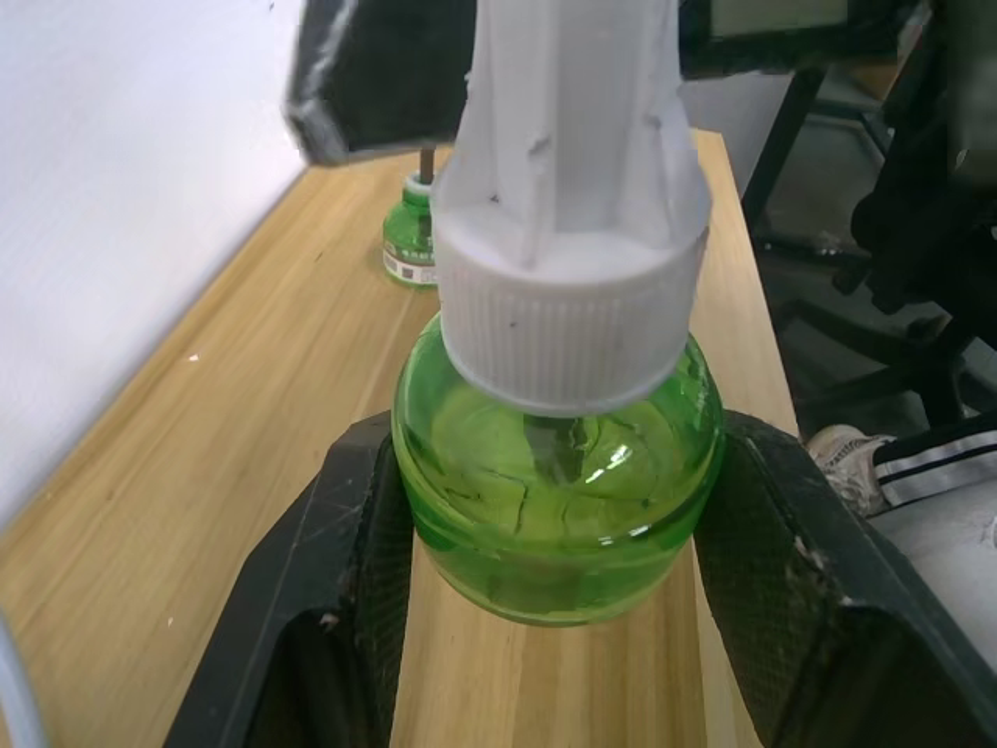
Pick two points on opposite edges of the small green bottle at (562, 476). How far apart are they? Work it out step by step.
Real span ≈ 3.9 cm
Edges: (398, 461), (711, 490)
Span in the image = √((711 - 398)² + (490 - 461)²) = 314 px
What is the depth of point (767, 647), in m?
0.067
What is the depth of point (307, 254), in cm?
31.2
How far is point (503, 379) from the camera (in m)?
0.061
